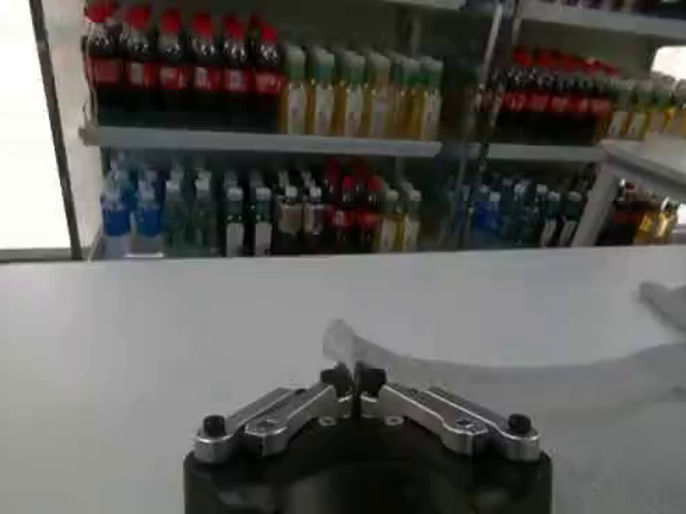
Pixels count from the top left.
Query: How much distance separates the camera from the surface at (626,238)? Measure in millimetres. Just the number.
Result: 1621
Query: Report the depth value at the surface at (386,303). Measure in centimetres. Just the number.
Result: 39.4
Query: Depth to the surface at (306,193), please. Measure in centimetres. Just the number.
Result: 125.3
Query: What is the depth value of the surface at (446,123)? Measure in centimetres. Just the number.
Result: 125.0
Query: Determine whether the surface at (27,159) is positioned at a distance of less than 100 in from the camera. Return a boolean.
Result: true
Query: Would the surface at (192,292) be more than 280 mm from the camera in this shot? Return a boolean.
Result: true
